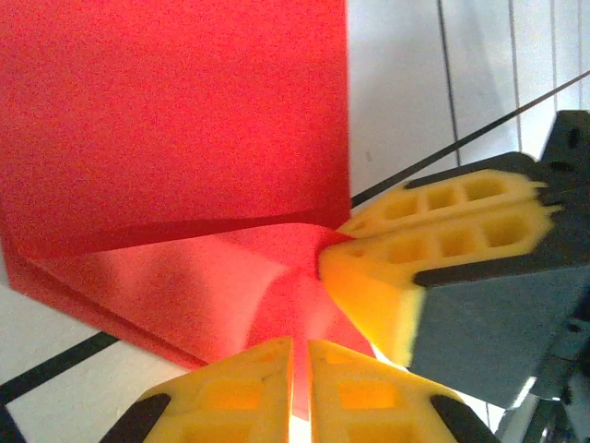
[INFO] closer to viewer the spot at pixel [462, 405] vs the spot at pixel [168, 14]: the spot at pixel [462, 405]
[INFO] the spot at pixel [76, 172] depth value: 73 millimeters
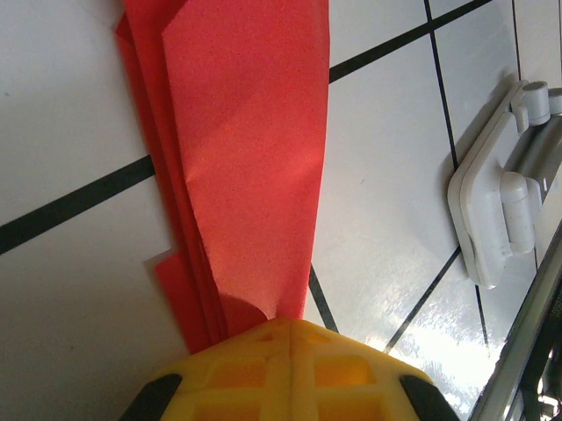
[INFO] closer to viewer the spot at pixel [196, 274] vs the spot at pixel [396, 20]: the spot at pixel [196, 274]
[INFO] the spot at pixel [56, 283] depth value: 61 millimeters
